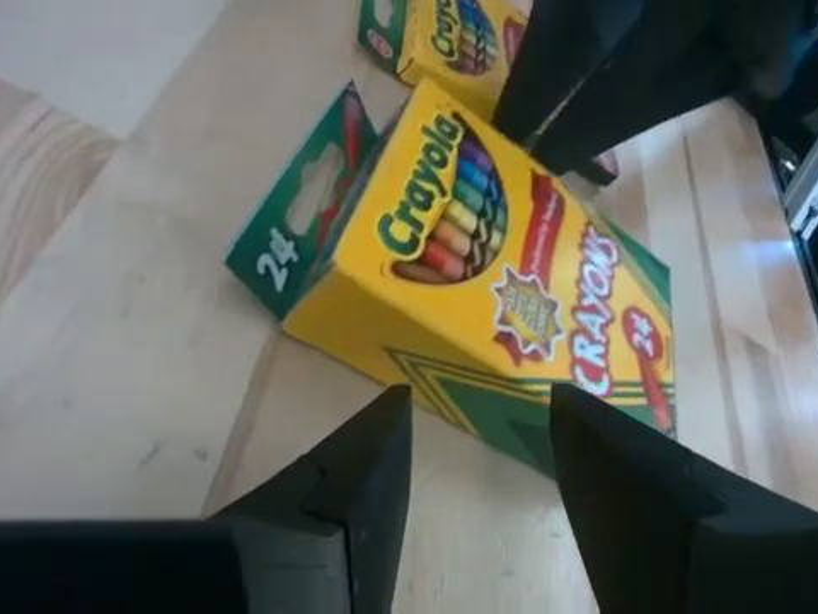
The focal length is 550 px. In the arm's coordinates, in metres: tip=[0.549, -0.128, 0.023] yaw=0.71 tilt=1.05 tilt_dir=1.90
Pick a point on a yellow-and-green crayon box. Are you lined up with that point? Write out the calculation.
Yellow-and-green crayon box: at (445, 41)
Going straight down, the gripper lands at: (428, 442)
Offset right in the image ≈ -0.005 m (as if seen from straight overhead; perspective puts the point's pixel right of the landing spot)
Offset up in the image ≈ 0.135 m
Image right, in the arm's axes = (cos(yaw), sin(yaw)) = (cos(0.71), sin(0.71)) = (0.758, 0.652)
Image up, in the arm's axes = (-sin(yaw), cos(yaw)) = (-0.652, 0.758)
Move = offset right × image right + offset up × image up = -0.005 × (0.758, 0.652) + 0.135 × (-0.652, 0.758) = (-0.092, 0.099) m
Target = tip + move = (0.549, -0.128) + (-0.092, 0.099) = (0.457, -0.029) m
Length of the move = √((-0.092)² + 0.099²) = 0.135 m
Lined up (within 0.02 m)? 0.135 ≥ 0.02, so no
